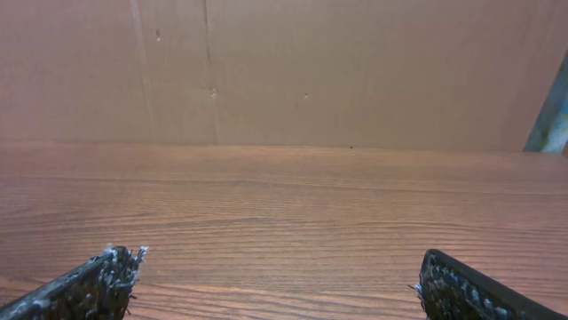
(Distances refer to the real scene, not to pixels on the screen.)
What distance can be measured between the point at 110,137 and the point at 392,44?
24.68 inches

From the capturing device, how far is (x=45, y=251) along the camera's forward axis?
0.350 m

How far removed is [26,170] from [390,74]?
28.18 inches

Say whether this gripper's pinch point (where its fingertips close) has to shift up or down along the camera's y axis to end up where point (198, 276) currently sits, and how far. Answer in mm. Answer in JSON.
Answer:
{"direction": "down", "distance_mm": 94}

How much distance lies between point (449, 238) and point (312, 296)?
0.200m

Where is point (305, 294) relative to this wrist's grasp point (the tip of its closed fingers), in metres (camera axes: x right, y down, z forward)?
(0.025, 0.104, 0.199)

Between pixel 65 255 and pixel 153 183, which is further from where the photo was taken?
pixel 153 183

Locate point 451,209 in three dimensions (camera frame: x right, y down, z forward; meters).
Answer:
(0.250, 0.074, 0.420)

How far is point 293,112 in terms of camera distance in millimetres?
599

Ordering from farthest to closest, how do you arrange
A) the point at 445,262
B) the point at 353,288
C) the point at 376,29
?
the point at 376,29 → the point at 353,288 → the point at 445,262

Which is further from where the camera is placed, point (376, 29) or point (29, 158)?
point (29, 158)

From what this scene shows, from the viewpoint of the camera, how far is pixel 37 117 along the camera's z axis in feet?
2.091

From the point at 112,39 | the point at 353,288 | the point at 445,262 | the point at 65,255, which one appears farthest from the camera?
the point at 112,39

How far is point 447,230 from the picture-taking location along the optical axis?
37.8 cm

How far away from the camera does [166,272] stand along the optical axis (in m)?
0.321

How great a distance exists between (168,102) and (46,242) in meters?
0.336

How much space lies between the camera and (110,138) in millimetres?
649

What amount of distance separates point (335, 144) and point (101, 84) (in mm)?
508

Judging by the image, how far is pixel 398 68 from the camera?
54.8 cm

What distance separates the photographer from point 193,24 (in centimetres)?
53.9

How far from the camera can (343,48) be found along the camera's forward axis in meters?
0.540

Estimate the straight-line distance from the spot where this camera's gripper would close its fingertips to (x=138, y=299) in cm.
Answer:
26.6

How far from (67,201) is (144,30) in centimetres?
33.6

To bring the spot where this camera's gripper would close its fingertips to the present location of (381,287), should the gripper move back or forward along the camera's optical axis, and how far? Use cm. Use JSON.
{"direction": "forward", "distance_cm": 20.6}

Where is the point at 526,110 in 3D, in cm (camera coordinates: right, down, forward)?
(48.6, -9.5, 56.4)

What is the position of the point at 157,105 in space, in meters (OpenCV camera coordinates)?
(-0.263, -0.113, 0.610)
